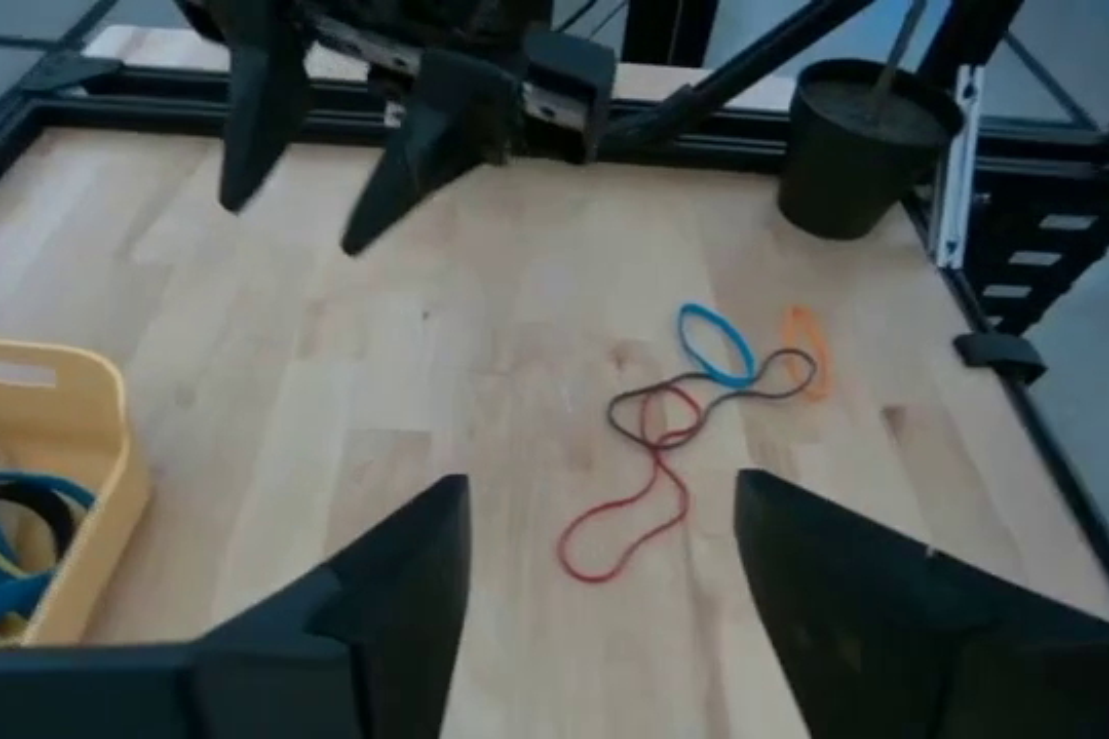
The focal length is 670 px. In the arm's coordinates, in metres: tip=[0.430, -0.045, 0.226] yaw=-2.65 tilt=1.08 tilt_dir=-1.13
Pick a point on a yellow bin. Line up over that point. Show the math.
Yellow bin: pixel (31, 397)
Spot straight below the gripper: below the image
Gap right in the image ~ -0.244 m
Gap up in the image ~ 0.149 m
Image right, in the arm's axes = (cos(yaw), sin(yaw)) = (cos(-2.65), sin(-2.65)) = (-0.882, -0.472)
Image up, in the arm's axes = (-sin(yaw), cos(yaw)) = (0.472, -0.882)
Move = gap right * image right + gap up * image up = -0.244 * (-0.882, -0.472) + 0.149 * (0.472, -0.882) = (0.286, -0.016) m
New position = tip + move = (0.430, -0.045) + (0.286, -0.016) = (0.716, -0.061) m
Distance to move = sqrt(0.286**2 + (-0.016)**2) = 0.286 m
Lined up before moving (within 0.02 m)? 0.286 >= 0.02, so no
